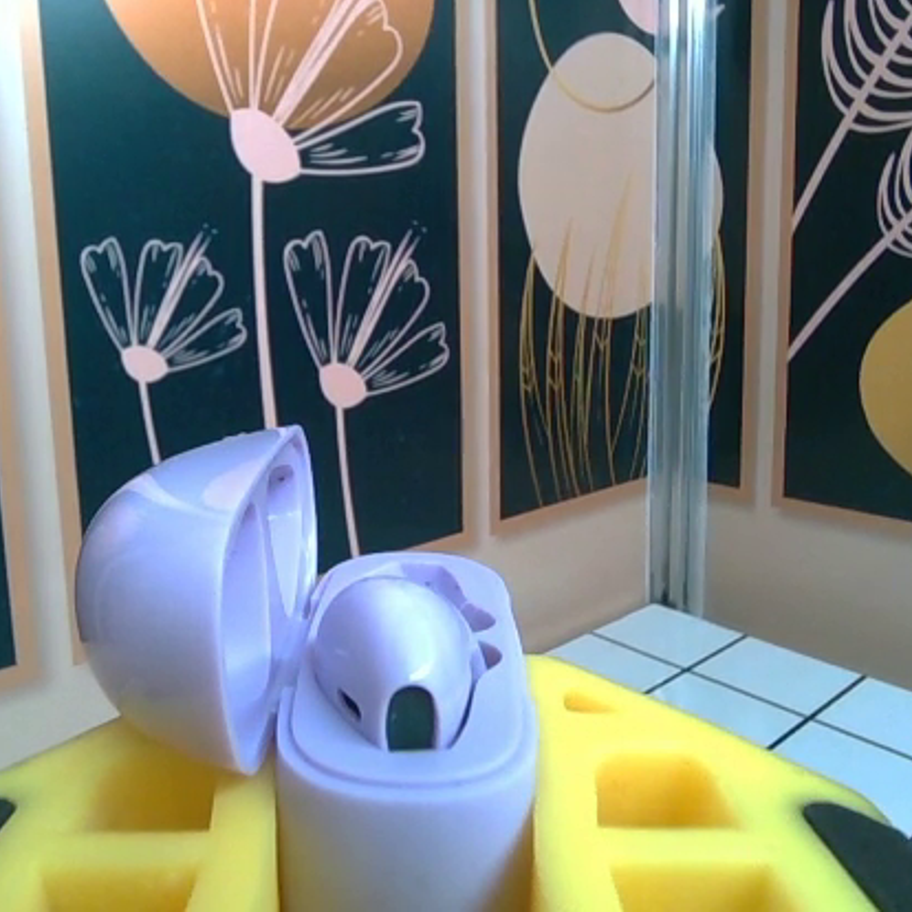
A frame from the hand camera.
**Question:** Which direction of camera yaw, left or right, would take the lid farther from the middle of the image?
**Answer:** Right

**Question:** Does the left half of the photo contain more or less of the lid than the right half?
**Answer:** More

